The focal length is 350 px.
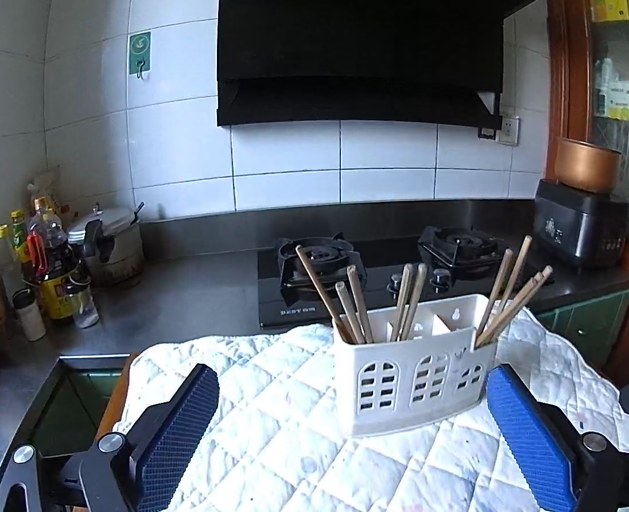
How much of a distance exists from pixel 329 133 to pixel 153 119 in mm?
544

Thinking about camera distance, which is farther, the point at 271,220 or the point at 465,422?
the point at 271,220

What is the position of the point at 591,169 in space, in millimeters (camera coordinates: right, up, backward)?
(776, 260, -757)

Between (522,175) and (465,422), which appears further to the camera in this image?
(522,175)

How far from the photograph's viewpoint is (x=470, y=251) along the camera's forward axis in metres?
0.899

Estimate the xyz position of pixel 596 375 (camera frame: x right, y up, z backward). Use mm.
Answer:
(449, -191, -411)

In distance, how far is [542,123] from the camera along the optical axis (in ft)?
3.626

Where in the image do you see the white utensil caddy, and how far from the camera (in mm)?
(415, 375), 357 mm

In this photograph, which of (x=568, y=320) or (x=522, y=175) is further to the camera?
(x=522, y=175)

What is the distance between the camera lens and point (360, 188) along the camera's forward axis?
110.9 centimetres

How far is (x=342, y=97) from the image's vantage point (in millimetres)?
938

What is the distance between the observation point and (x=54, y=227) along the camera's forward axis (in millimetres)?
674

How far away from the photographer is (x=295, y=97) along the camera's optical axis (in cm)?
92.2

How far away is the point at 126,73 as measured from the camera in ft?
2.837

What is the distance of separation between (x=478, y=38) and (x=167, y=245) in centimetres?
117.8

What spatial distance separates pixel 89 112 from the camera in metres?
0.882

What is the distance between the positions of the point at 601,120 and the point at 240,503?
1.473 meters

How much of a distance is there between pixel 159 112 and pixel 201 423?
3.462 feet
